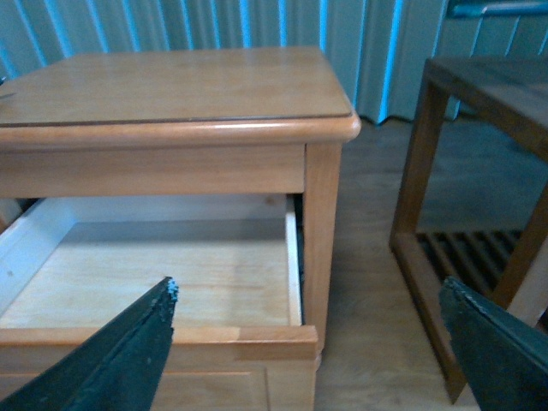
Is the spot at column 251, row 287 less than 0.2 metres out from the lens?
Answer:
no
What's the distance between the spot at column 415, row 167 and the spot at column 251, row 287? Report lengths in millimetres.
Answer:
approx. 512 millimetres
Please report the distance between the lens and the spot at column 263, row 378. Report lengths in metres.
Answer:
approx. 0.269 metres
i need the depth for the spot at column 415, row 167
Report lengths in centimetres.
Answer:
approx. 75.2 centimetres
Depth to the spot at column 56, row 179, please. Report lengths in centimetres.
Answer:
approx. 38.1 centimetres
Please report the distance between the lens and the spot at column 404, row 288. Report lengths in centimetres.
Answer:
approx. 80.0 centimetres
